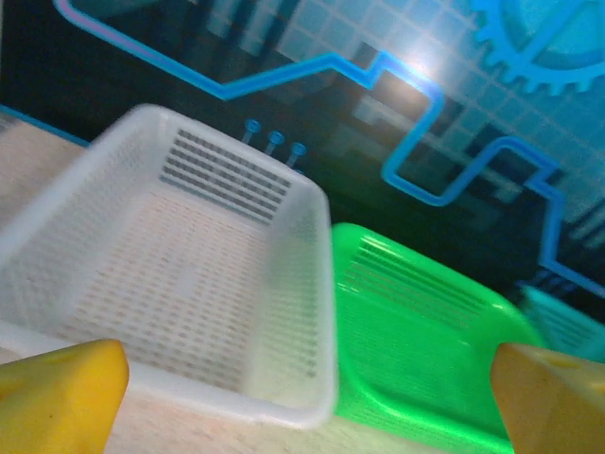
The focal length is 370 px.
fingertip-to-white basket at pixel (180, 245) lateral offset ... Left: 15.6cm.
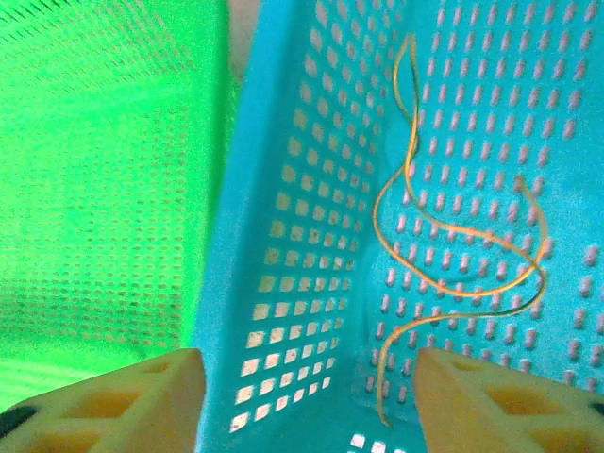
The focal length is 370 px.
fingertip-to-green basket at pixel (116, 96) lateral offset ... Left: 14.4cm.
